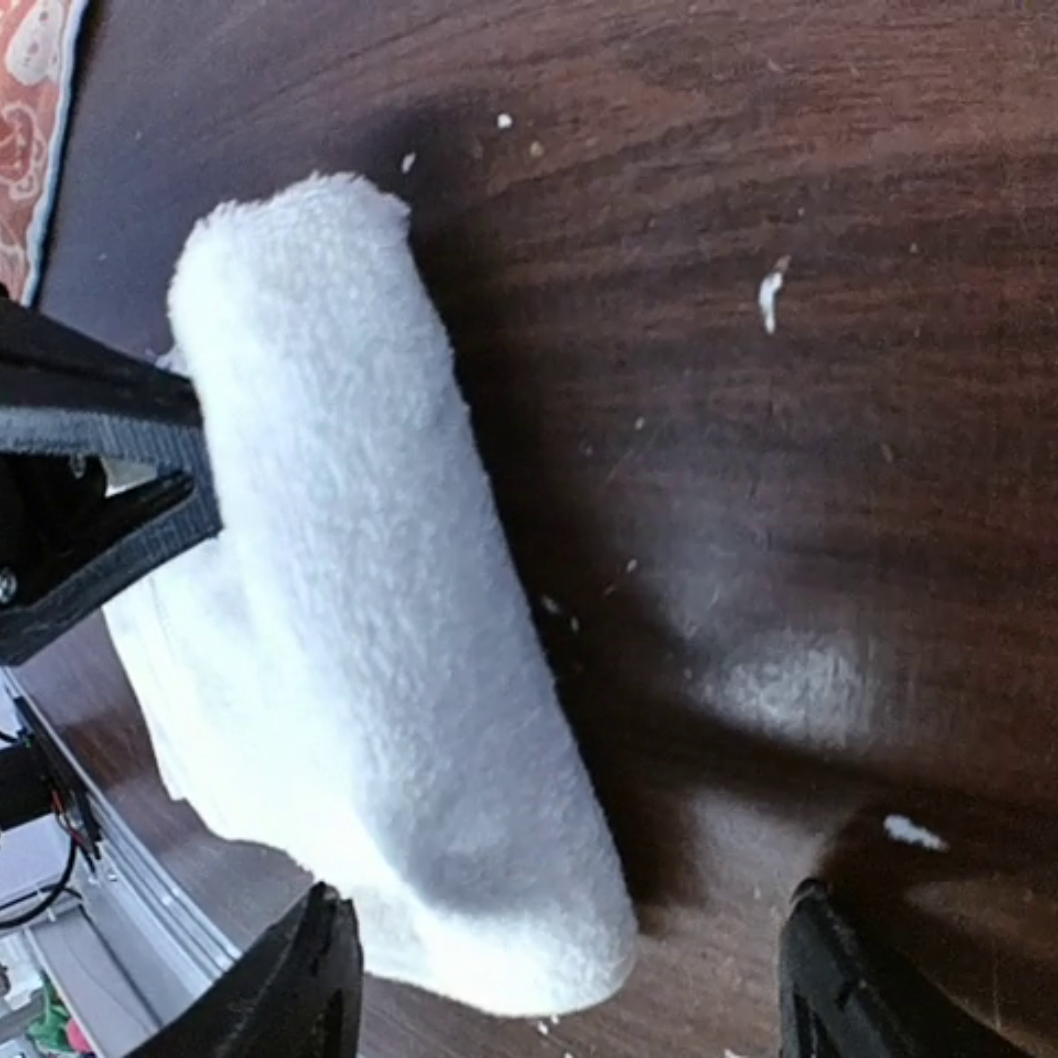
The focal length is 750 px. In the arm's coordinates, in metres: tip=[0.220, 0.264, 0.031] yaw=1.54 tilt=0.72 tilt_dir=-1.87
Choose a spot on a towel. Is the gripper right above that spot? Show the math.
Towel: pixel (338, 671)
Where the gripper would land: (584, 908)
Offset right in the image ~ -0.025 m
Offset up in the image ~ 0.036 m
Image right, in the arm's axes = (cos(yaw), sin(yaw)) = (cos(1.54), sin(1.54)) = (0.031, 1.000)
Image up, in the arm's axes = (-sin(yaw), cos(yaw)) = (-1.000, 0.031)
Move = offset right * image right + offset up * image up = -0.025 * (0.031, 1.000) + 0.036 * (-1.000, 0.031) = (-0.037, -0.024) m
New position = tip + move = (0.220, 0.264) + (-0.037, -0.024) = (0.183, 0.240) m
Length of the move = sqrt((-0.037)**2 + (-0.024)**2) = 0.044 m
Lined up (within 0.02 m)? 0.044 >= 0.02, so no
